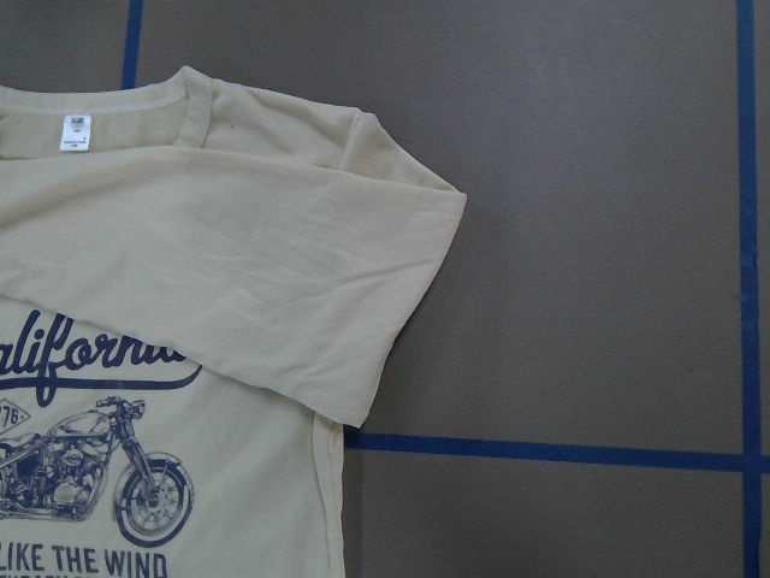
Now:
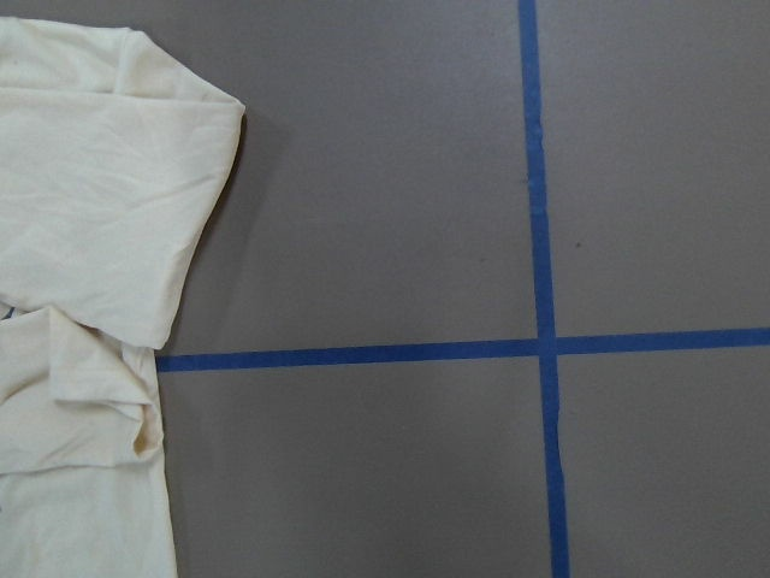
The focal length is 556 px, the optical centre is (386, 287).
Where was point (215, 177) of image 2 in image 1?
[433, 262]
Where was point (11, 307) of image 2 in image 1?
[200, 366]
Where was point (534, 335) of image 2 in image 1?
[739, 450]
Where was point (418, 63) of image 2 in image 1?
[635, 171]
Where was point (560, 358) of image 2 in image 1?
[764, 476]
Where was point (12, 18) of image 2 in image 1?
[235, 86]
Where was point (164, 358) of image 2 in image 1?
[354, 435]
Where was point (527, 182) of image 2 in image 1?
[738, 298]
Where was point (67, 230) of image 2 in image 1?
[274, 296]
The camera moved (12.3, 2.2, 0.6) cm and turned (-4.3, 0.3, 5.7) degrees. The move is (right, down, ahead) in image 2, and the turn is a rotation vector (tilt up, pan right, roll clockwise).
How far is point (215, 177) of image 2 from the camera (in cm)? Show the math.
Same point in image 1: (433, 262)
Lens distortion: small
Without the rotation = (433, 262) rotated by (4.3, -0.3, -5.7) degrees = (426, 216)
Disparity in x = 426 - 215 = 211 px
Pixels from centre = 426 - 386 = 40 px
Depth = (focal length × move right - pixels from centre × move ahead) / disparity = (556 × 12.3 - 40 × 0.6) / 211 = (6838.8 - 24) / 211 = 6814.8 / 211 = 32.3 cm
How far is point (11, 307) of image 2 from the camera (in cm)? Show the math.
Same point in image 1: (200, 366)
Lens distortion: small
Without the rotation = (200, 366) rotated by (4.3, -0.3, -5.7) degrees = (205, 342)
Disparity in x = 205 - 11 = 194 px
Pixels from centre = 205 - 386 = -181 px
Depth = (focal length × move right - pixels from centre × move ahead) / disparity = (556 × 12.3 - (-181) × 0.6) / 194 = (6838.8 - (-108.6)) / 194 = 6947.4 / 194 = 35.8 cm
